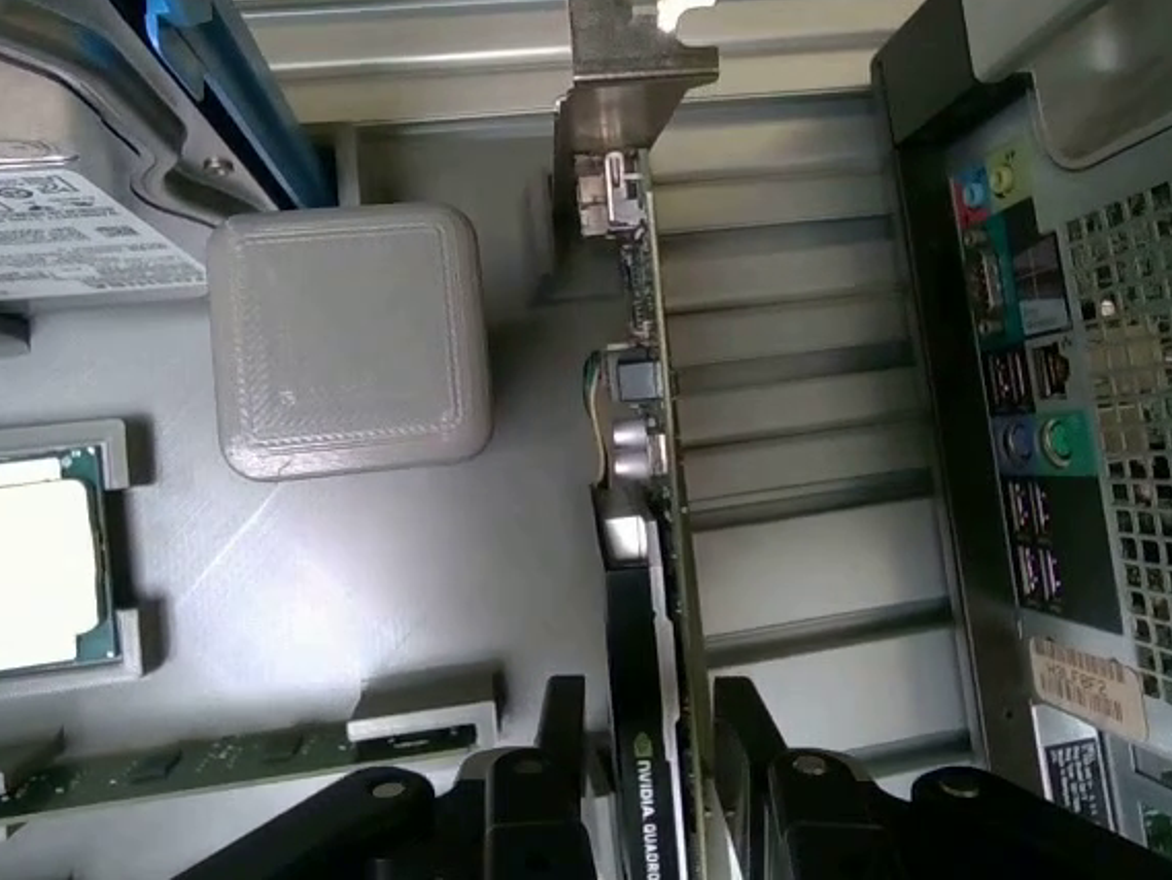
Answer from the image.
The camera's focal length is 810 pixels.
Width of the grey square plastic block at x=351, y=341 please. Report lengths in cm. Leave out the unit.

2.8

How far does the camera sit from the ribbed silver metal tabletop at x=818, y=409? Report lengths in cm. Leave out the unit.

23.8

How far from the camera would you say the blue carrier at x=246, y=81 is? Report lengths in cm. Leave out the unit.

12.6

Which one's further back, the grey square plastic block at x=351, y=341 or the gpu at x=643, y=571?

gpu

Which object, the silver metal end bracket at x=625, y=77 or the square silver processor chip at x=7, y=580, has more distance to the camera?

square silver processor chip

